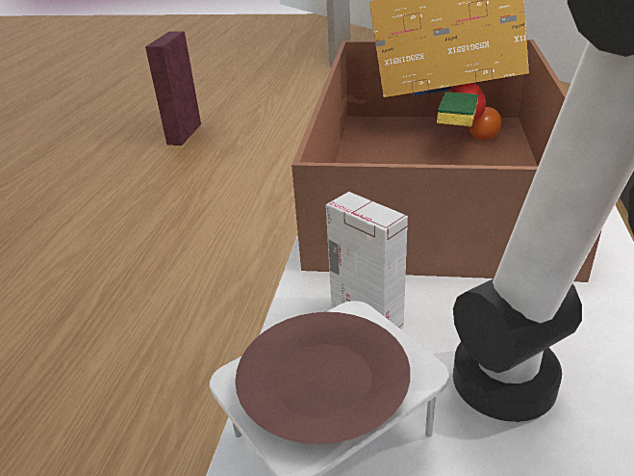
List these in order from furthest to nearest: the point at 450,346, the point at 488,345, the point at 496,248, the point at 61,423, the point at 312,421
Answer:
the point at 61,423 → the point at 496,248 → the point at 450,346 → the point at 488,345 → the point at 312,421

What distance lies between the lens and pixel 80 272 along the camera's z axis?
1993mm

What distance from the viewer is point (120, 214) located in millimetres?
2312

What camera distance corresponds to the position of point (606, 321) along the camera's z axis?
701mm

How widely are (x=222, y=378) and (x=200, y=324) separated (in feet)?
3.99

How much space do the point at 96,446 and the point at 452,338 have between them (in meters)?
1.05

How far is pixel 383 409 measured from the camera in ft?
1.59

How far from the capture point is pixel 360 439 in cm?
47.8

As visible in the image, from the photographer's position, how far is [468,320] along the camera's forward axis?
57.1cm

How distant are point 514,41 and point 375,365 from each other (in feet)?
2.39

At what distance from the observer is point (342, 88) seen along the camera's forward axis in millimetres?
1196

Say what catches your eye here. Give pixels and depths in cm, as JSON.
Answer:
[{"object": "box", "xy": [447, 40], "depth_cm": 102.9}, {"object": "sponge", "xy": [457, 109], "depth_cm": 98.9}, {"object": "plate", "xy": [322, 378], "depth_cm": 53.2}]

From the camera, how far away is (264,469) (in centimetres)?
55.9

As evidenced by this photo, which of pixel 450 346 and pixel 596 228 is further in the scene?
pixel 450 346

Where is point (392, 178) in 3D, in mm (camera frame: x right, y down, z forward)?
(96, -76, 723)

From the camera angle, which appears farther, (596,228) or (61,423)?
(61,423)

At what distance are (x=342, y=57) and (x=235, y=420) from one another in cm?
87.0

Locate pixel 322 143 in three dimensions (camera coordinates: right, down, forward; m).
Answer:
(0.010, -0.157, 0.937)
